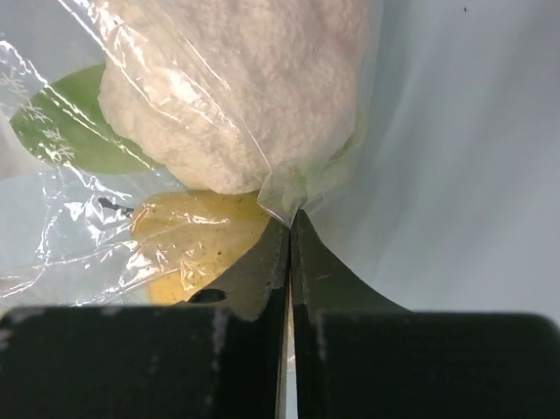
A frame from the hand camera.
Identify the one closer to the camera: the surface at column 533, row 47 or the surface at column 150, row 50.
Comparing how far the surface at column 533, row 47 and the surface at column 150, row 50 are from the camera, the nearer is the surface at column 150, row 50.
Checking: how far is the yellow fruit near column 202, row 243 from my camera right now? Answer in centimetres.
The estimated depth of the yellow fruit near column 202, row 243 from the camera is 16.0 cm.
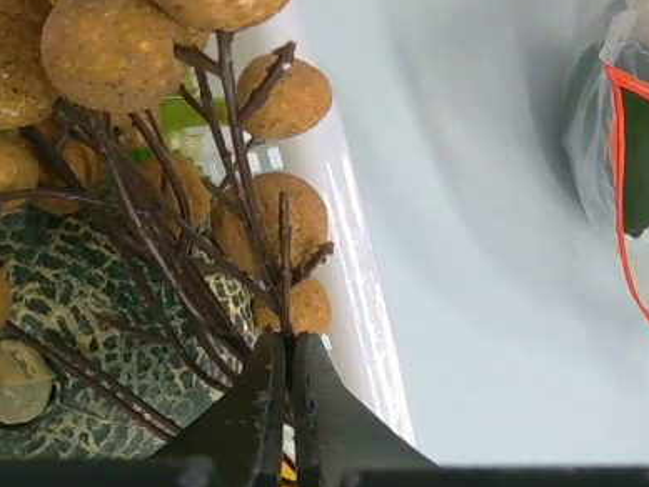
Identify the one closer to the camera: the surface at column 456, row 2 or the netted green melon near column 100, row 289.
Comparing how far the surface at column 456, row 2 and the netted green melon near column 100, row 289 are from the camera, the nearer is the netted green melon near column 100, row 289.
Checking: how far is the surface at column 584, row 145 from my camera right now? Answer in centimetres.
The estimated depth of the surface at column 584, row 145 from the camera is 33.3 cm.
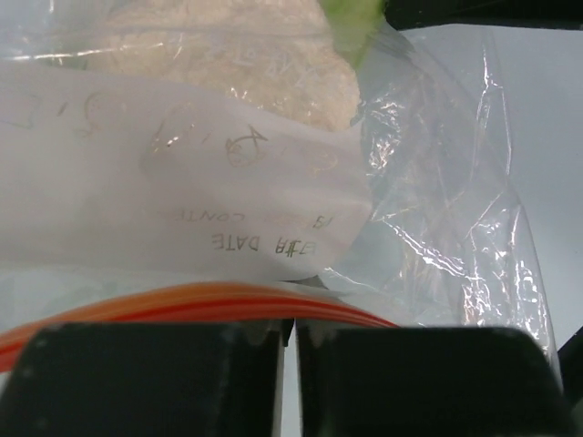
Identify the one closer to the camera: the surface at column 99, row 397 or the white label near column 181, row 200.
Comparing how far the surface at column 99, row 397 and the white label near column 181, row 200 are from the camera, the nearer is the surface at column 99, row 397.
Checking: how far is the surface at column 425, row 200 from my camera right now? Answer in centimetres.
The estimated depth of the surface at column 425, row 200 from the camera is 19.5 cm.
